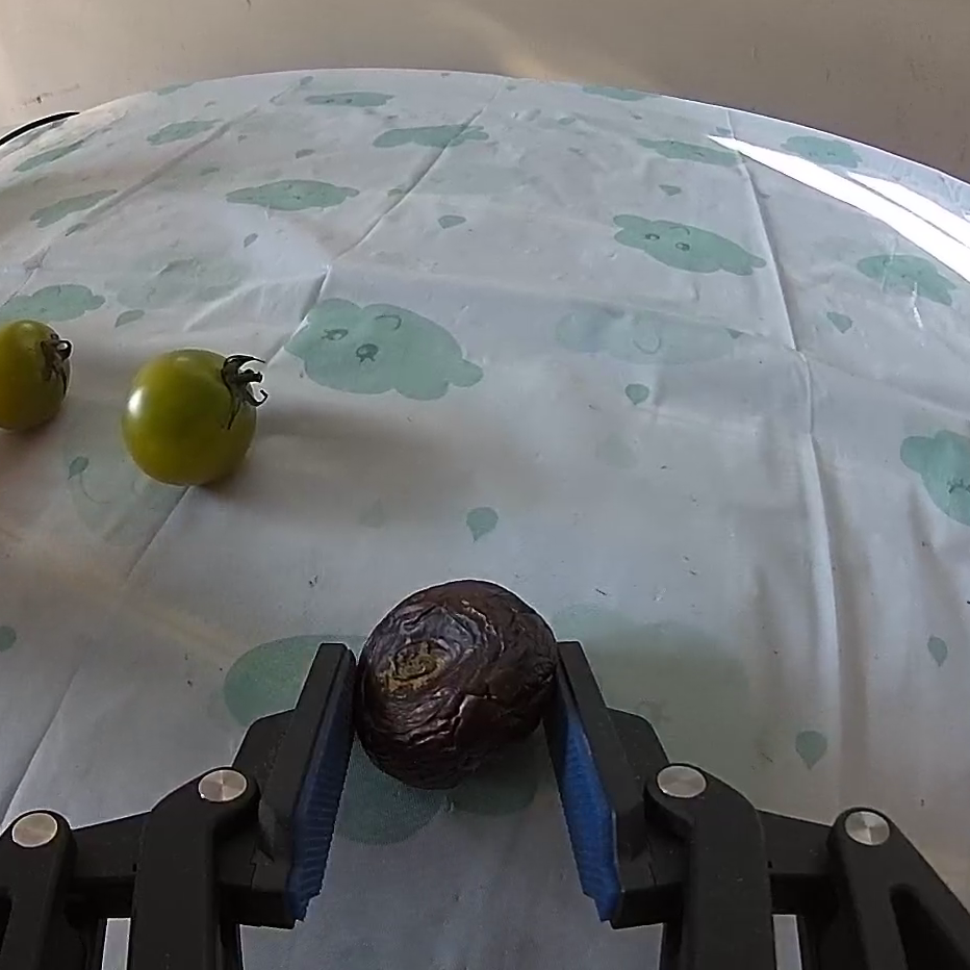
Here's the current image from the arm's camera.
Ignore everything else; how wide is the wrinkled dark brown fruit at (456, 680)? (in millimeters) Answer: 39
